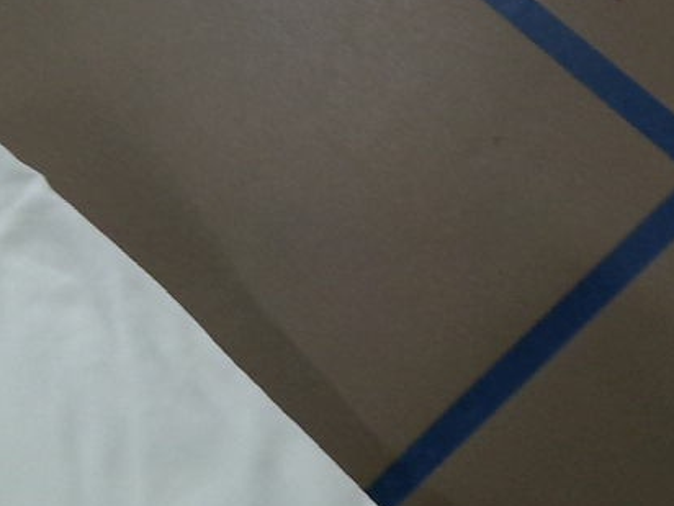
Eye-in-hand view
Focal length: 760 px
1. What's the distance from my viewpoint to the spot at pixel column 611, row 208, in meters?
0.216 m
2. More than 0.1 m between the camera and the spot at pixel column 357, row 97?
yes
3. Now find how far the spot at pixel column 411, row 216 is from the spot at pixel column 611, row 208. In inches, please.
2.3 in
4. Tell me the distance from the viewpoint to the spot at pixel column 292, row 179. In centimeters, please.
24.1 cm
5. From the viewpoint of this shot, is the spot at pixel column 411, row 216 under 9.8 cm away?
no
